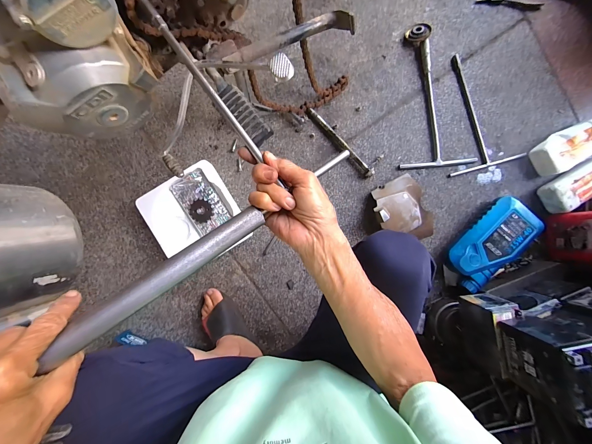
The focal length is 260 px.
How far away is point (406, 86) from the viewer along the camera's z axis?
0.681m

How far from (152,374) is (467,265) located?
66.8 centimetres

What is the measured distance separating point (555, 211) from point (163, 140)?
1009mm

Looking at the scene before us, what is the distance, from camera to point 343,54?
684 mm

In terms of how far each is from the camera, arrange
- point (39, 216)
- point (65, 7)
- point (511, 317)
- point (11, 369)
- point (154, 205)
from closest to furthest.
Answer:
point (11, 369) → point (65, 7) → point (39, 216) → point (511, 317) → point (154, 205)

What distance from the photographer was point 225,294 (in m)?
0.663

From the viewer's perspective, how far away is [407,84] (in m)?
0.681

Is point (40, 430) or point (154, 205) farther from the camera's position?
point (154, 205)

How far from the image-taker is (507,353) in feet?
1.609

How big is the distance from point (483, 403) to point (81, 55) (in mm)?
1031

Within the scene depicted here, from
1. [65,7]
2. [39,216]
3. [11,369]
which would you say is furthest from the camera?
[39,216]

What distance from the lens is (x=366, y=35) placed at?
687mm

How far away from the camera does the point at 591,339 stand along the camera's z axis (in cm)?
40.4

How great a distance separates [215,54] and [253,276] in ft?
1.600

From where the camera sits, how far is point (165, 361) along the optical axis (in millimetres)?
405

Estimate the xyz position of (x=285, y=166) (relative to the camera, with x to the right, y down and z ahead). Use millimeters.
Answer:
(-11, -59, 277)

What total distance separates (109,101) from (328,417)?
423mm

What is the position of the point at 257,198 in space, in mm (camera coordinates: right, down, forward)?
(-41, -25, 275)

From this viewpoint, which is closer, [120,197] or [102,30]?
[102,30]

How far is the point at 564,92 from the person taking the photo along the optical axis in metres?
0.681

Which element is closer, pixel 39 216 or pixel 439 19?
pixel 39 216

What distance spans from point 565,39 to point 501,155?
35.2cm

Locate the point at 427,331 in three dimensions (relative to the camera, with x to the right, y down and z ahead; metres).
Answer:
(0.338, 0.281, 0.667)
